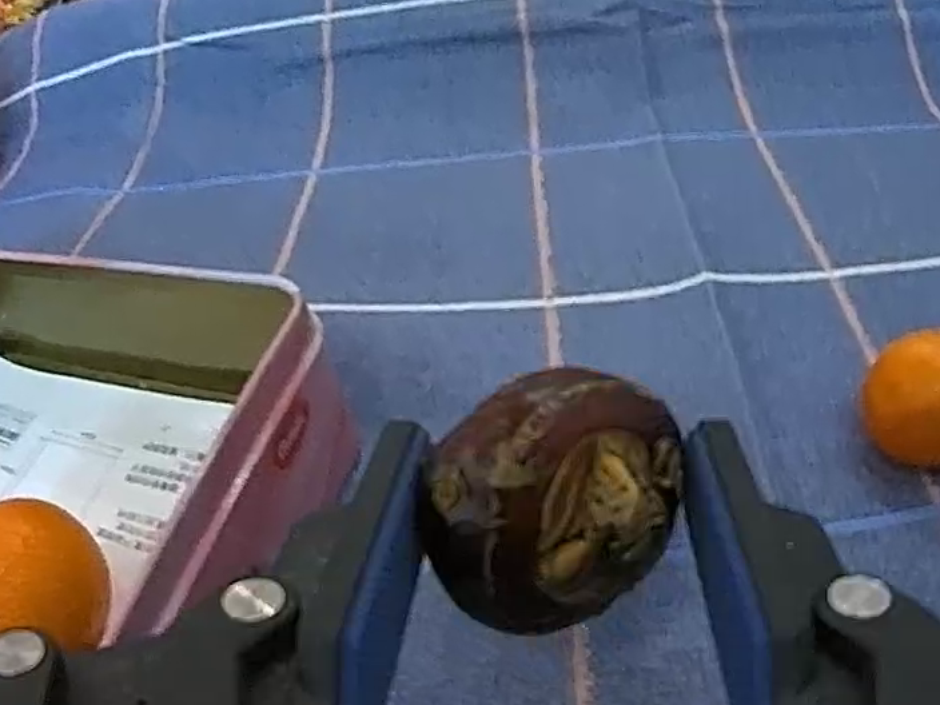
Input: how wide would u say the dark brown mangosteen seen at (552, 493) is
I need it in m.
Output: The span of the dark brown mangosteen seen at (552, 493) from edge to edge is 0.040 meters.
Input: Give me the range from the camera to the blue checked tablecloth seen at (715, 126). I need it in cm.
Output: Seen from the camera, the blue checked tablecloth seen at (715, 126) lies at a depth of 32.7 centimeters.
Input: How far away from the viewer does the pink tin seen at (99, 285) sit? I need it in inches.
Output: The pink tin seen at (99, 285) is at a depth of 7.8 inches.
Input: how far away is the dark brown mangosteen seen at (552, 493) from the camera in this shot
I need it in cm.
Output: The dark brown mangosteen seen at (552, 493) lies at roughly 9.9 centimeters from the camera.
